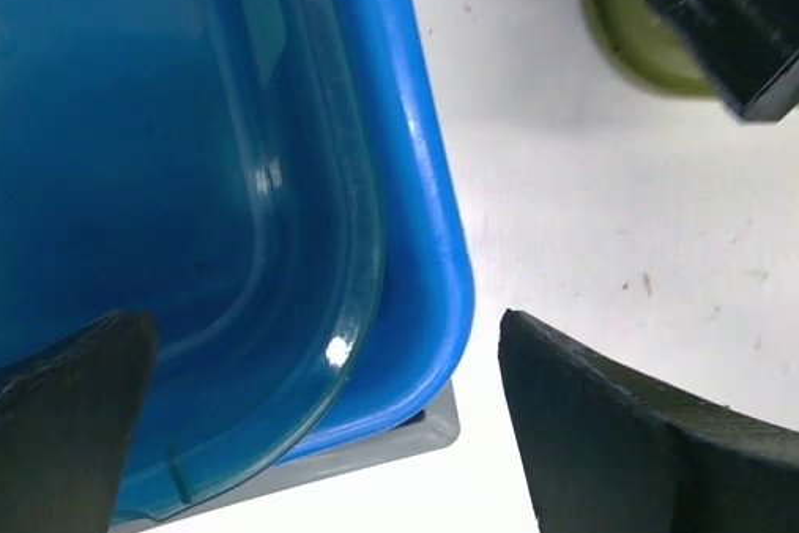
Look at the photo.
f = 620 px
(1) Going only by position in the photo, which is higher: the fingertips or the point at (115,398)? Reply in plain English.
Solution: In the photo, the fingertips appear higher than the point at (115,398).
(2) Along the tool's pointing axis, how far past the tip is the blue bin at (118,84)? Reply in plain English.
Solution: Still 18.6 cm.
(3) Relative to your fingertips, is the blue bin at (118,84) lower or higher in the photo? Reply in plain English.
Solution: The blue bin at (118,84) is higher in the photo.
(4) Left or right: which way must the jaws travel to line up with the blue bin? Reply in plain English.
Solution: Looks like left.
